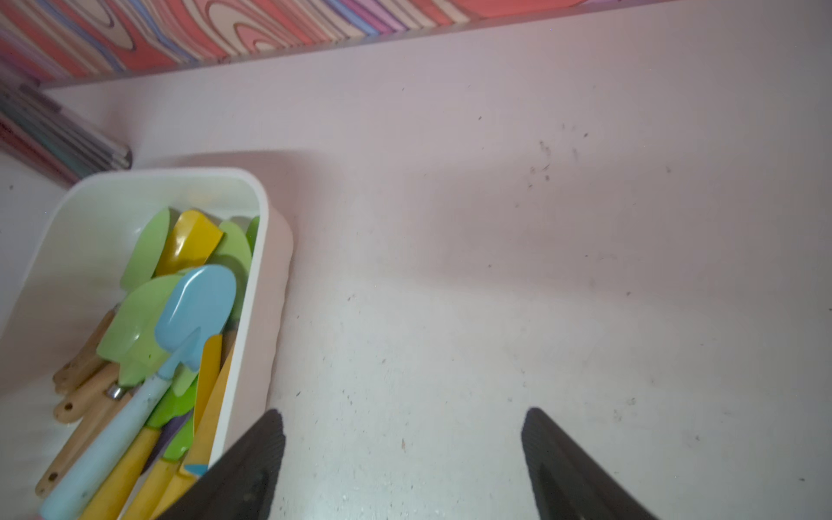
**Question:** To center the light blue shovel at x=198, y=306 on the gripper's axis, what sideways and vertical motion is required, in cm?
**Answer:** left 20.1 cm, then down 7.6 cm

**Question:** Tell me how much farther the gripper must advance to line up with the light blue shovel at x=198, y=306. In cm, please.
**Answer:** approx. 16.9 cm

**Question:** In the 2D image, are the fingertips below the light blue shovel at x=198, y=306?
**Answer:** yes

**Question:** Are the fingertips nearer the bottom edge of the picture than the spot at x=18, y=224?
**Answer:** yes

